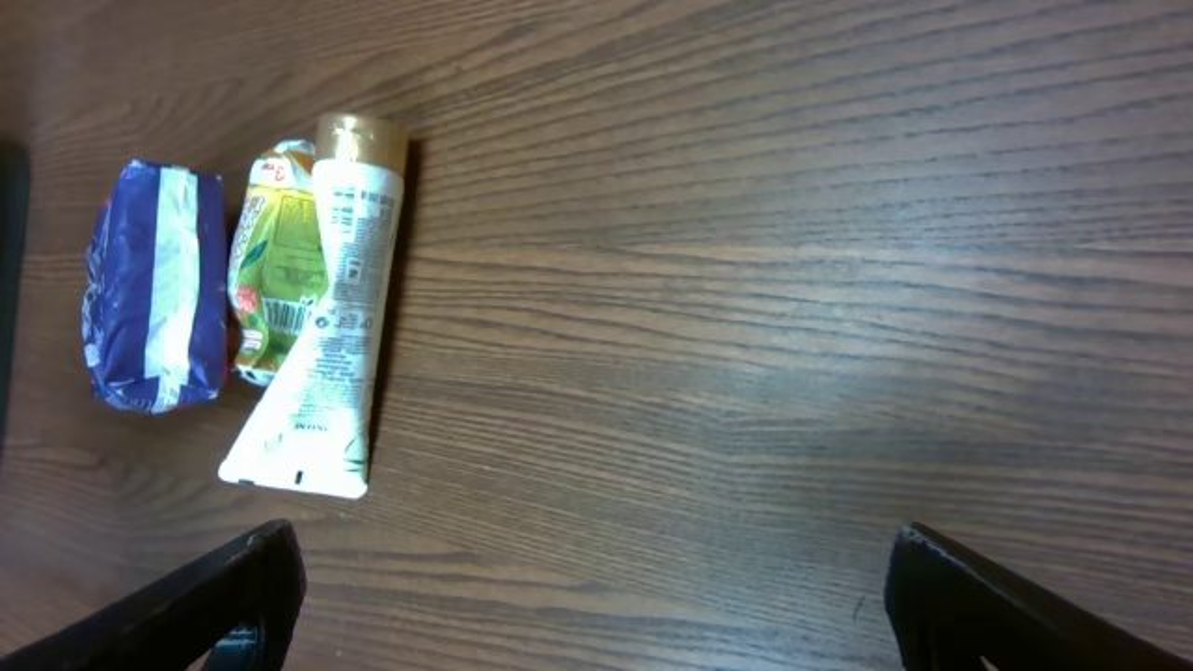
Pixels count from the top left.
[request] If a zoomed-in crop is centered on the gold cap @ (358, 138) and I want it on the purple pack instead, which way do I slide the crop, left or right?
A: right B: left
[reply] B
[request] From the camera's view, which of left or right makes the statement 'the purple pack lies to the ___ of the gold cap @ (358, 138)' untrue?
A: left B: right
[reply] B
[request] If you slide a card upward over the picture from the bottom, which of the purple pack or the gold cap @ (358, 138) disappears sooner?
A: the gold cap B: the purple pack
[reply] B
